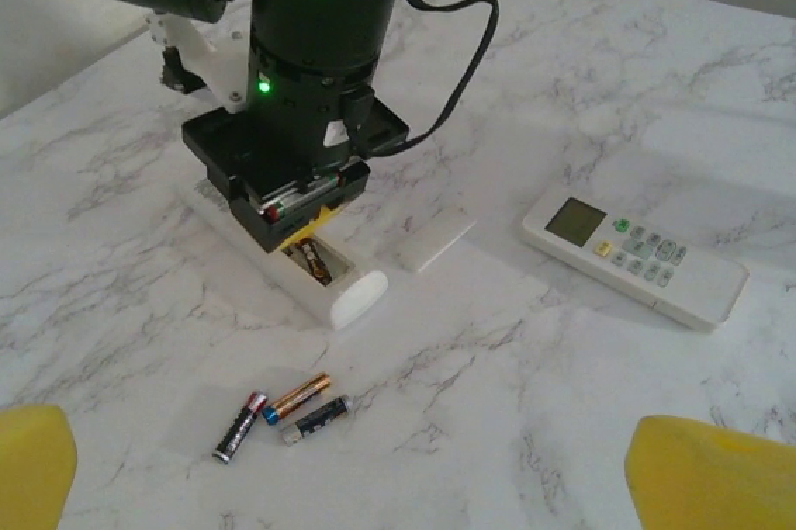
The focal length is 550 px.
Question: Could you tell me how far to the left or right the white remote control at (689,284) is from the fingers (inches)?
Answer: 7.9 in to the right or so.

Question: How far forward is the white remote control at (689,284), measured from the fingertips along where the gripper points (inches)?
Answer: I'd say 8.4 in.

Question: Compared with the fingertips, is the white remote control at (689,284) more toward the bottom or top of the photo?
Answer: The white remote control at (689,284) is nearer the top of the photo than the fingertips.

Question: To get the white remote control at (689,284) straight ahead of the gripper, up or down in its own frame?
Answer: Go down.

